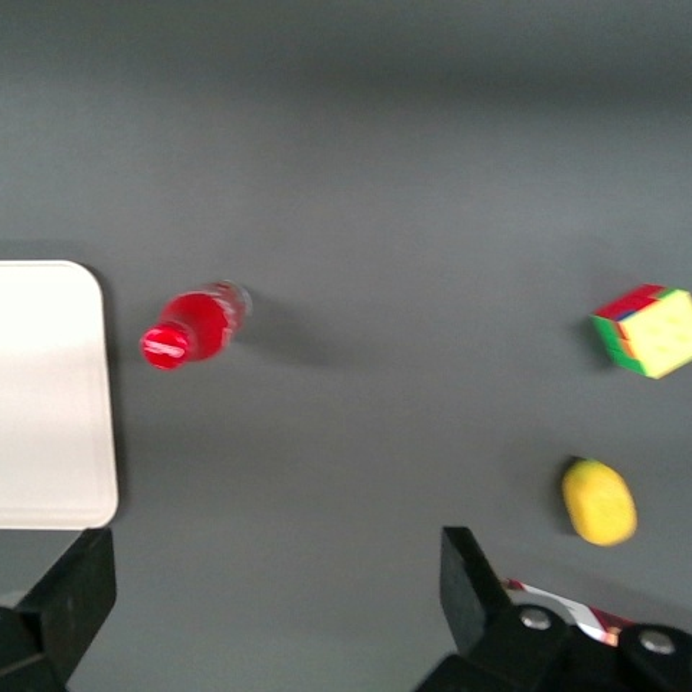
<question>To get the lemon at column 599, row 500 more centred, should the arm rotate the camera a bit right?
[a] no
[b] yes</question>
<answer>b</answer>
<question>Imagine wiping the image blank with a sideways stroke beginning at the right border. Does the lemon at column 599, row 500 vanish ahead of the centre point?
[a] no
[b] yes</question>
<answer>b</answer>
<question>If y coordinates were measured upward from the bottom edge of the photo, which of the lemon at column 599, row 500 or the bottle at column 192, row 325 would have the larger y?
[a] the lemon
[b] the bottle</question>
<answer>b</answer>
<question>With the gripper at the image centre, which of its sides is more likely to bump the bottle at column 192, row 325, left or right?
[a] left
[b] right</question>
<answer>a</answer>
